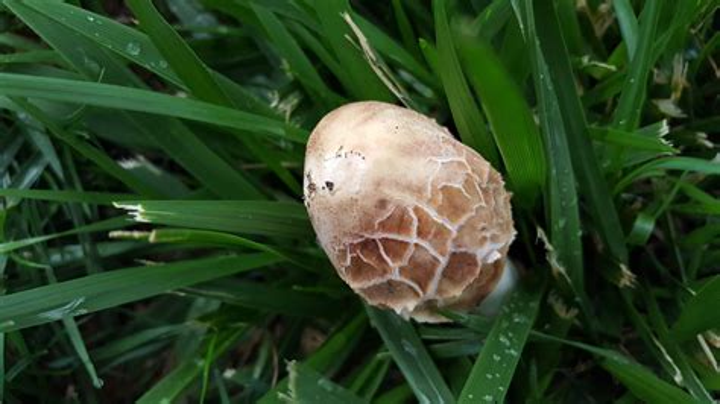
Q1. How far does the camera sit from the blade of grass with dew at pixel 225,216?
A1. About 11.5in.

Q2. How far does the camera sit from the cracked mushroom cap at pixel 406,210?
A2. About 10.3in.

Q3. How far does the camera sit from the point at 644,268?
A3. About 13.2in.

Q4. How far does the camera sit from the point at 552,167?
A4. About 11.4in.

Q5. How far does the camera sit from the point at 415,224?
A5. About 10.4in.

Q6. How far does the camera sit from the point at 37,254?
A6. About 13.5in.

